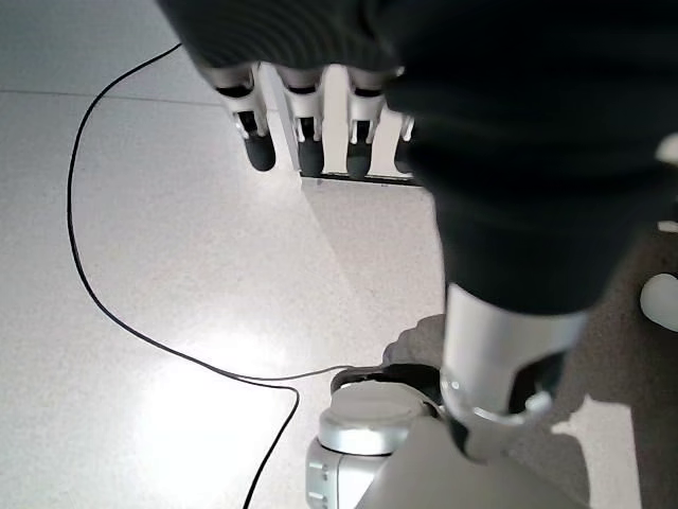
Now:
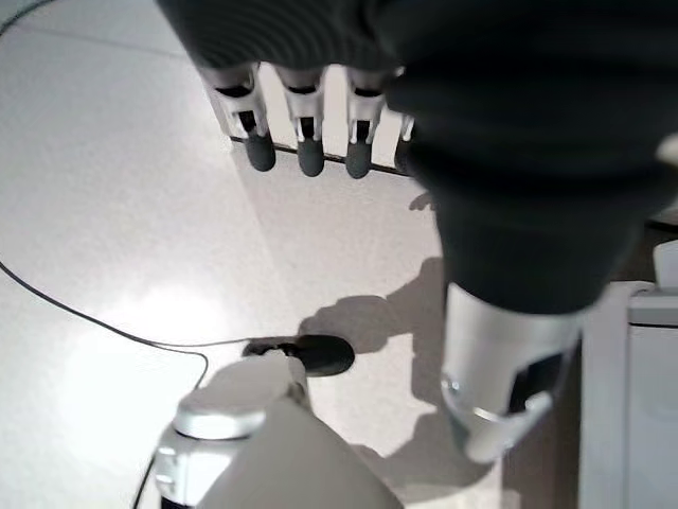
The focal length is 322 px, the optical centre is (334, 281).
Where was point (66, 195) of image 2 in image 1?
[159, 242]
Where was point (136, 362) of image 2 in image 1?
[230, 397]
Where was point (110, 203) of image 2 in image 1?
[198, 245]
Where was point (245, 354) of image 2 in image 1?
[336, 385]
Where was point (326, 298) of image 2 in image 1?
[409, 323]
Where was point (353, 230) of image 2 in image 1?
[431, 251]
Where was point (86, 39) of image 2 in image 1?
[167, 102]
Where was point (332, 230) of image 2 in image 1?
[409, 253]
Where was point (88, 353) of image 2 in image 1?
[186, 390]
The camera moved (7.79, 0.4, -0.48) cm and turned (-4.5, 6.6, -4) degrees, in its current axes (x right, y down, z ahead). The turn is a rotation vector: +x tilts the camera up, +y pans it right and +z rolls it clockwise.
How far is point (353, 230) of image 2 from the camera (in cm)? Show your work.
In image 1: (431, 251)
Lens distortion: small
With the camera's turn undone = (431, 251) rotated by (4.5, -6.6, 4) degrees = (395, 232)
Parallax in x = 395 − 353 = 42 px
Pixels from centre = 395 − 334 = 61 px
Depth = (focal length × move right − pixels from centre × move ahead) / parallax = (322 × 7.79 − 61 × (-0.48)) / 42 = (2508.38 − (-29.28)) / 42 = 2537.66 / 42 = 60.4 cm
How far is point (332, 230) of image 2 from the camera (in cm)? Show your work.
In image 1: (409, 253)
Lens distortion: small
With the camera's turn undone = (409, 253) rotated by (4.5, -6.6, 4) degrees = (374, 232)
Parallax in x = 374 − 332 = 42 px
Pixels from centre = 374 − 334 = 40 px
Depth = (focal length × move right − pixels from centre × move ahead) / parallax = (322 × 7.79 − 40 × (-0.48)) / 42 = (2508.38 − (-19.2)) / 42 = 2527.58 / 42 = 60.2 cm
